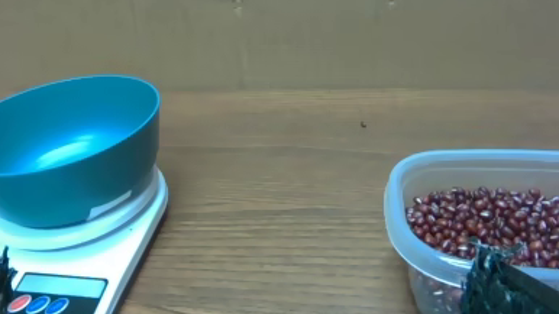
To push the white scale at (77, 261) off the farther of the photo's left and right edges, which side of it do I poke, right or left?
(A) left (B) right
A
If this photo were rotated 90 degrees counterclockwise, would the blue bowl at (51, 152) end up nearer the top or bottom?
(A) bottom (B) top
A
